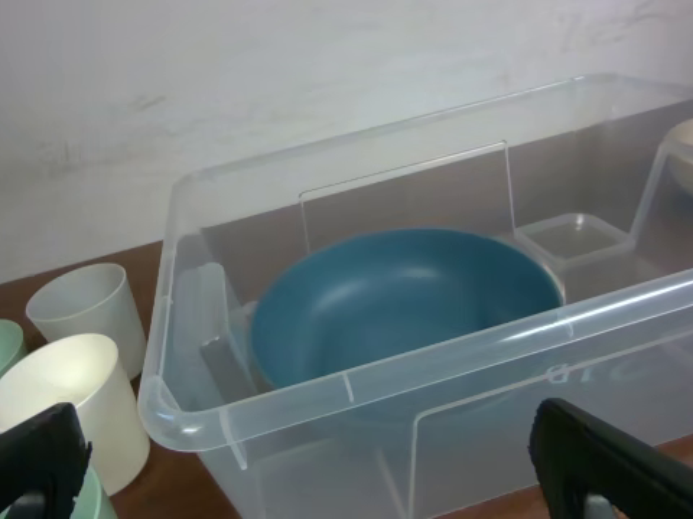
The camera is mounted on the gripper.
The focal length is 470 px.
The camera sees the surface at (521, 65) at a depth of 64 cm.
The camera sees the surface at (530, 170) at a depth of 44 cm.
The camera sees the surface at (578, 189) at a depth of 46 cm.
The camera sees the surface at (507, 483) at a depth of 24 cm.
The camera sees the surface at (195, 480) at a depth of 28 cm.
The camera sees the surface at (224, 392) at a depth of 26 cm.
